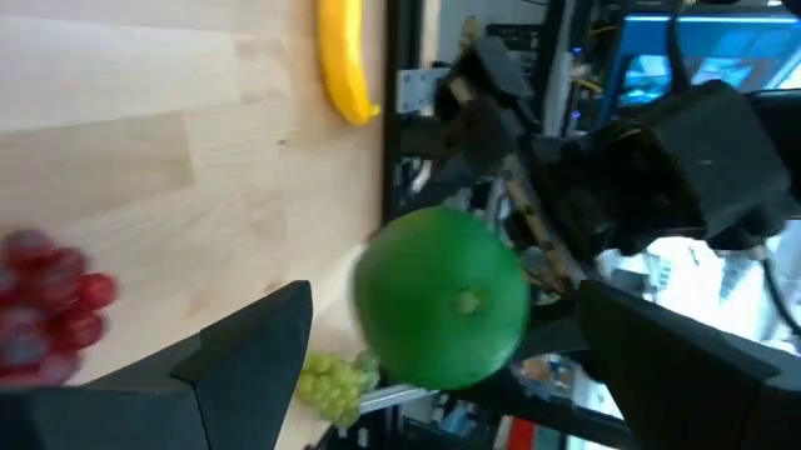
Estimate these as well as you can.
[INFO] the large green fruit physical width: 5.6 cm.
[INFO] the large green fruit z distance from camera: 12.3 cm.
